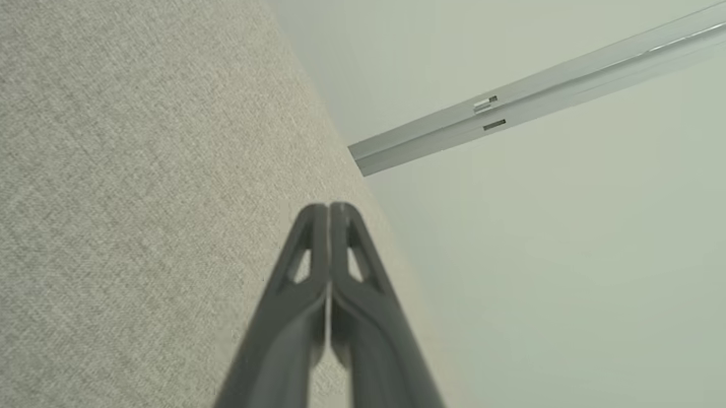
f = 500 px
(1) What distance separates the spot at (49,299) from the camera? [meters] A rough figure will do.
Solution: I'd say 0.15 m.
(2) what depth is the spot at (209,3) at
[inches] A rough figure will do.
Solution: It's about 11 in away.
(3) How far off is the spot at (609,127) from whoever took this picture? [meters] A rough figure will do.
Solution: I'd say 0.79 m.
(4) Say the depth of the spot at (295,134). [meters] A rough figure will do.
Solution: 0.35 m from the camera.
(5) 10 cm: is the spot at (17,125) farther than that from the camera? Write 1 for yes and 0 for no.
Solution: 1
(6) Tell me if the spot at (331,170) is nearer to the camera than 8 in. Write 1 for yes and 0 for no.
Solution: 0
